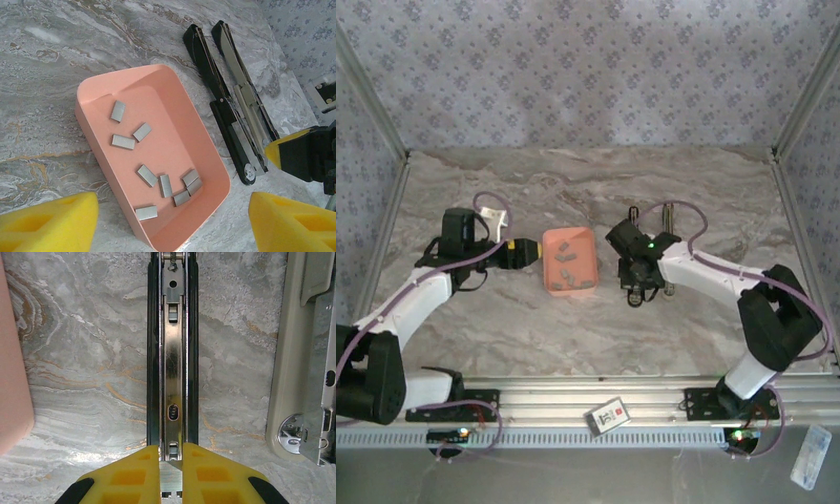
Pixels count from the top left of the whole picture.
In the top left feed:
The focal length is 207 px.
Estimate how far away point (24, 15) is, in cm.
22.0
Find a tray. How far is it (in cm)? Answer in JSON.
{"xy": [157, 79], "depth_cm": 27.3}
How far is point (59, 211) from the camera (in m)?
0.071
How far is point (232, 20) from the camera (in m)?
0.513
